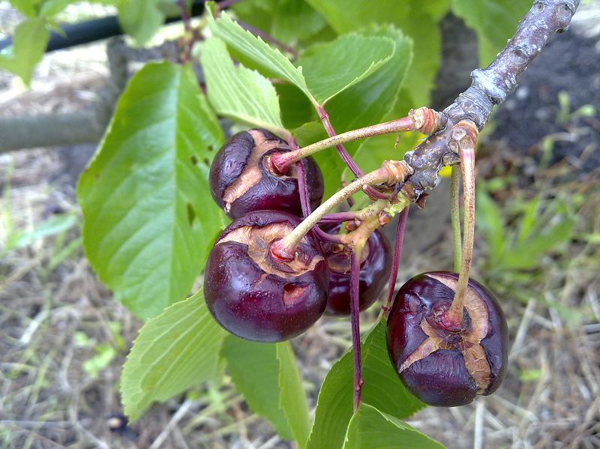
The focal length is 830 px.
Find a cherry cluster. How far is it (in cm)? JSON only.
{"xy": [325, 277], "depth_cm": 15.8}
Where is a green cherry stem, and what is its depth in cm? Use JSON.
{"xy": [468, 225], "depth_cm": 15.0}
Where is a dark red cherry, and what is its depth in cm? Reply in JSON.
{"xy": [444, 348], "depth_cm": 15.9}
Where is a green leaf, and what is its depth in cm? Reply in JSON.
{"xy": [151, 190], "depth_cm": 23.2}
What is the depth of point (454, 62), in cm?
33.9
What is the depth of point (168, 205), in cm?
23.2
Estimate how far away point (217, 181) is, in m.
0.171
